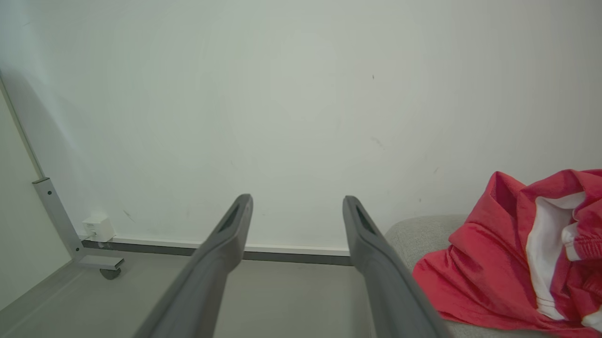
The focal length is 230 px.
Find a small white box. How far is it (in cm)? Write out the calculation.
Pixel: (97, 224)
Edge pixels: (93, 216), (104, 242)
Span in the image = sqrt((104 - 93)^2 + (242 - 216)^2) = 28 px
Real span ≈ 11.1 cm
Distance = focal length * real span / span in the image = 230 * 11.1 / 28 = 91.2 cm
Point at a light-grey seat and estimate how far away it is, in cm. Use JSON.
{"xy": [416, 236], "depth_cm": 39.2}
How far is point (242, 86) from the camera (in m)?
0.61
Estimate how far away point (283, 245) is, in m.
0.81
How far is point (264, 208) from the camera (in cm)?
75.9
